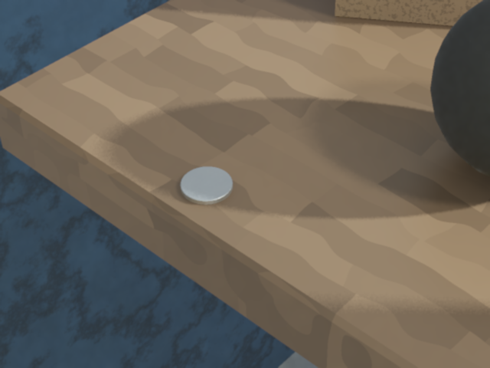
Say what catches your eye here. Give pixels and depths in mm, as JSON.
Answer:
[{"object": "coin", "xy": [206, 185], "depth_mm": 334}]

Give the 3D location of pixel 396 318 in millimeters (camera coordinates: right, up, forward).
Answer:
(46, -41, 290)

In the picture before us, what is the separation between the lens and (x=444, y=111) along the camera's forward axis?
0.314 meters

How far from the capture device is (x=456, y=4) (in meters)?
0.405

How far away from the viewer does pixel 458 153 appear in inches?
12.69

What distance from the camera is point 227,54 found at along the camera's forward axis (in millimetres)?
400

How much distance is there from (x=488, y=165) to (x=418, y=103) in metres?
0.066

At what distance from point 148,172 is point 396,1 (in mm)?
141

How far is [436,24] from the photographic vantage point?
41.3 centimetres

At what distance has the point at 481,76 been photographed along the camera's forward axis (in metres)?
0.298

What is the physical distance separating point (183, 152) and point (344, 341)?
3.91 inches

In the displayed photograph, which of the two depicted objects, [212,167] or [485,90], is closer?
[485,90]

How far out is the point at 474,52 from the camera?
301 mm

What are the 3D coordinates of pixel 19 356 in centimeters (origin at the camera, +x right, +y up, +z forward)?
(-21.6, -16.4, 90.8)

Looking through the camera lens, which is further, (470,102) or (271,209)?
(271,209)

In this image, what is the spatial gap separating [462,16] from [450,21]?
0.094 meters

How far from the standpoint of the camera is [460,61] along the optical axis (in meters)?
0.305

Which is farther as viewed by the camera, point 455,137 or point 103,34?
point 103,34
